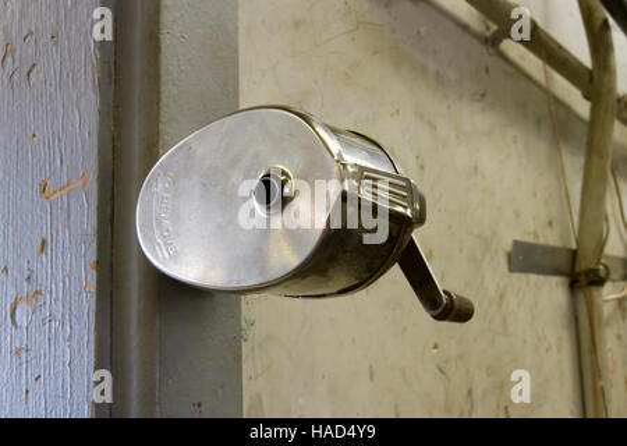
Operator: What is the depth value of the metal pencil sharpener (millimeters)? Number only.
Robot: 365
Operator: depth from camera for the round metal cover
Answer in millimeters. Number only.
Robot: 388
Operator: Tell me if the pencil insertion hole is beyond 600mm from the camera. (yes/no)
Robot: No.
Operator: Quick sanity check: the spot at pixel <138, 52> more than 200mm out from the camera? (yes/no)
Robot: Yes.
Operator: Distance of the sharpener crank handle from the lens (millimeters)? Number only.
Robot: 431
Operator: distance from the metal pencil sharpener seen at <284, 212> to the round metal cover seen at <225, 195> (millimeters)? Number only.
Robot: 34
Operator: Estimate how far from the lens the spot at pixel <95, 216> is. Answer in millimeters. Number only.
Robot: 469
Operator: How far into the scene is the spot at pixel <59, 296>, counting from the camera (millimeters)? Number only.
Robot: 474
